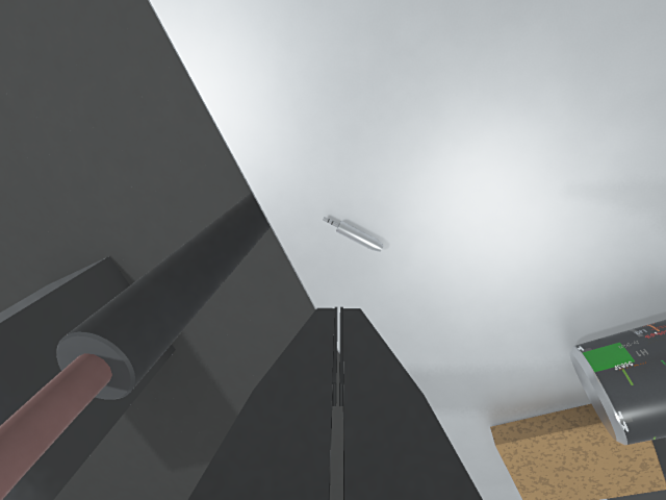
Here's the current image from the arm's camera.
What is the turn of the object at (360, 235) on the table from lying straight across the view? 26 degrees
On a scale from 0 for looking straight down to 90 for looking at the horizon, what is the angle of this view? 25 degrees
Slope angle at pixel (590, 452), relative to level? 0 degrees
